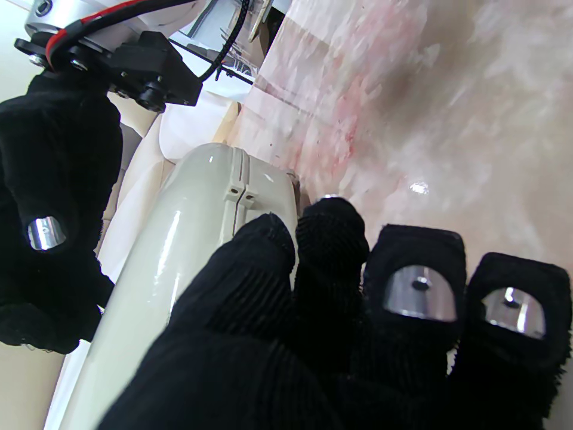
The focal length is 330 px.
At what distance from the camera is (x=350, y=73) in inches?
11.65

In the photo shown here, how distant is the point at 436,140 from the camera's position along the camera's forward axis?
0.545 feet

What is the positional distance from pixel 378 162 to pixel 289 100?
0.918 ft

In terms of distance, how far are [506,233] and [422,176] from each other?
5.7 centimetres

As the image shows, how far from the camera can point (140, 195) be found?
2.413 ft

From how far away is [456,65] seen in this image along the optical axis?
0.171m

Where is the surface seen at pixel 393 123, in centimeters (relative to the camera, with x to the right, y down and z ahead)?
(6.9, -5.8, 20.5)

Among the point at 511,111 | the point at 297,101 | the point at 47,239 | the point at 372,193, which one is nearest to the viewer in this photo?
the point at 511,111

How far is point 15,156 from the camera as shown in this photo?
0.167 m

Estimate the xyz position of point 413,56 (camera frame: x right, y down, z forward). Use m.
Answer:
(0.084, -0.105, 0.213)

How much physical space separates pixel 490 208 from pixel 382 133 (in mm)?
104

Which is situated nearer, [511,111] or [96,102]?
[511,111]

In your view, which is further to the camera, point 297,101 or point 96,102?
point 297,101

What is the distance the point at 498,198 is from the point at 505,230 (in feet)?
0.046

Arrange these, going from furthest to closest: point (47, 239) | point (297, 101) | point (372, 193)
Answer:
point (297, 101), point (372, 193), point (47, 239)

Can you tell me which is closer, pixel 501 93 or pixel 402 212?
pixel 501 93

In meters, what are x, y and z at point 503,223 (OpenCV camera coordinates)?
(0.081, 0.003, 0.118)

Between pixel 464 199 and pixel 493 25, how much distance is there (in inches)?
3.69

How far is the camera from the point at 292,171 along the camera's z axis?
0.340m

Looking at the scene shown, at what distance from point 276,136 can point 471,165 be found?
32.9 centimetres

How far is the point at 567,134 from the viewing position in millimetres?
108

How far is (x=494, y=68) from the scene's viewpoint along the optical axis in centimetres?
14.8

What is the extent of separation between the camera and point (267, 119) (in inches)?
20.90
